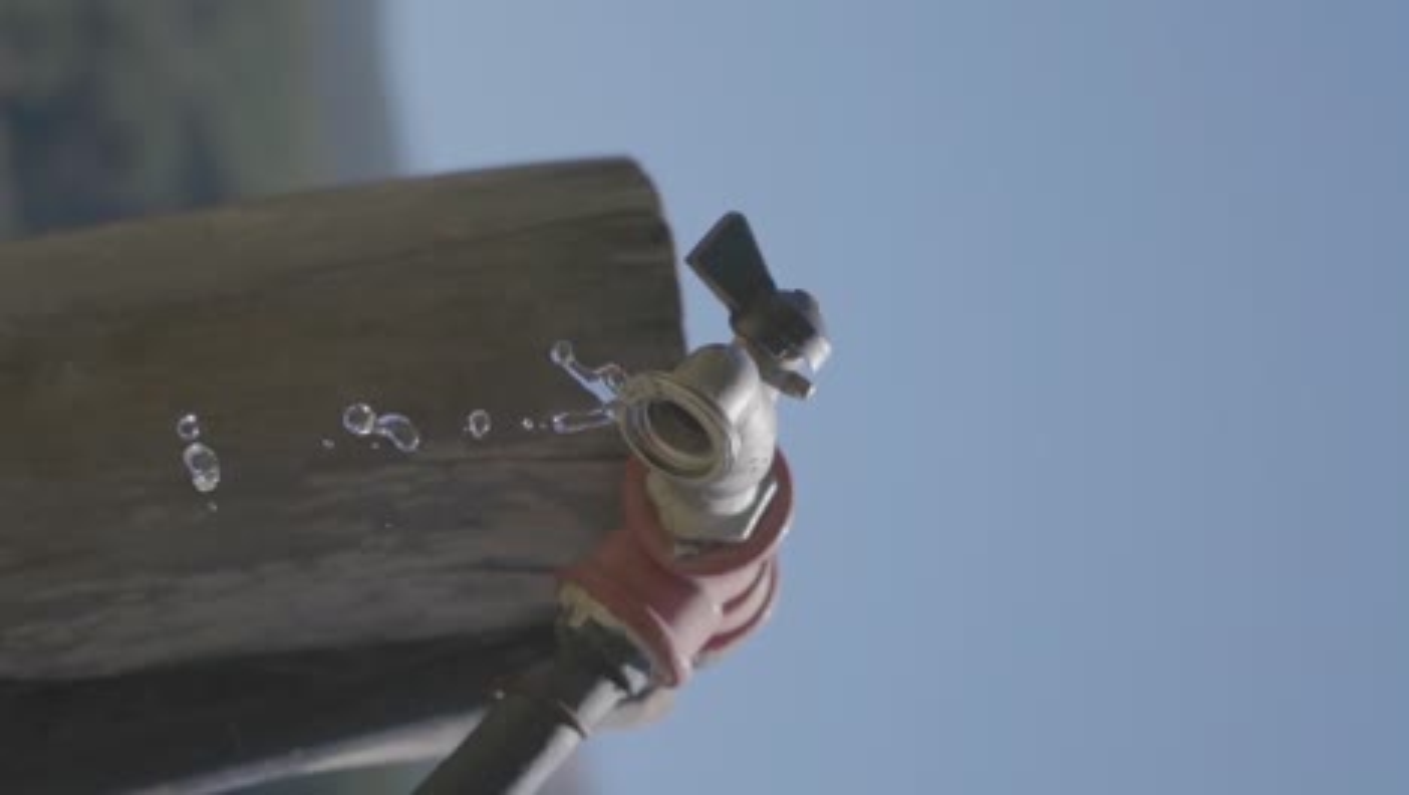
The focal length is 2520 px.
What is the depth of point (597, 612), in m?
0.64
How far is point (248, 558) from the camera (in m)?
0.70
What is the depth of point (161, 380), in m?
0.68
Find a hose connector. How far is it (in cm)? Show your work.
Location: (706, 441)
Edge pixels: (696, 350), (715, 540)
Apparent size = √((715 − 696)² + (540 − 350)²) = 191 px
Physical size ≈ 4.8 cm
Depth = focal length × physical size / apparent size = 2520 × 4.8 / 191 = 63.3 cm
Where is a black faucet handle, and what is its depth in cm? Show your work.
Location: (763, 305)
Edge pixels: (712, 230), (811, 392)
Apparent size = √((811 − 712)² + (392 − 230)²) = 190 px
Physical size ≈ 5.0 cm
Depth = focal length × physical size / apparent size = 2520 × 5.0 / 190 = 66.3 cm
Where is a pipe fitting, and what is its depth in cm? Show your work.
Location: (678, 585)
Edge pixels: (564, 609), (775, 558)
Apparent size = √((775 − 564)² + (609 − 558)²) = 217 px
Physical size ≈ 5.6 cm
Depth = focal length × physical size / apparent size = 2520 × 5.6 / 217 = 65.0 cm
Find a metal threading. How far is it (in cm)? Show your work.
Location: (675, 429)
Edge pixels: (627, 392), (730, 465)
Apparent size = √((730 − 627)² + (465 − 392)²) = 126 px
Physical size ≈ 3.1 cm
Depth = focal length × physical size / apparent size = 2520 × 3.1 / 126 = 62.0 cm
